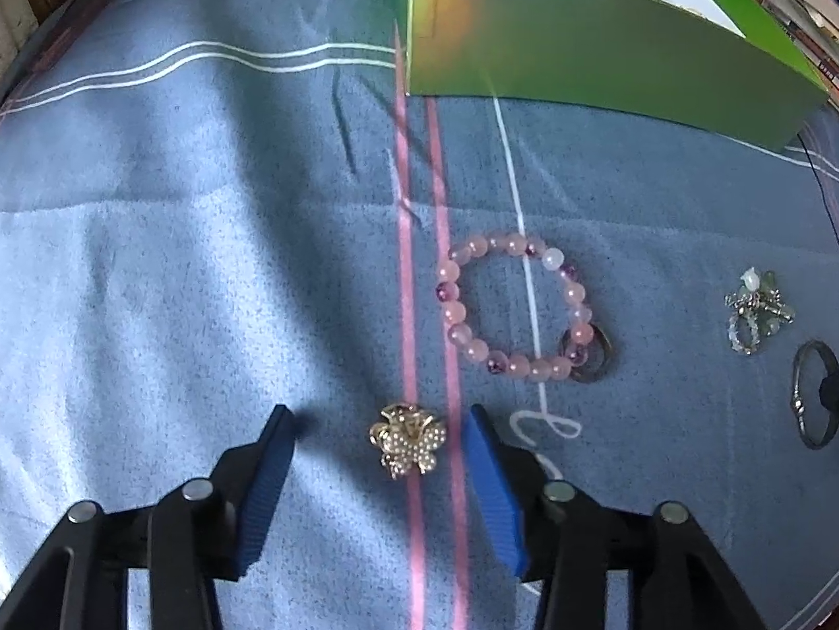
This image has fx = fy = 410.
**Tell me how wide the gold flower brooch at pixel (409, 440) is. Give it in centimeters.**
2.3 cm

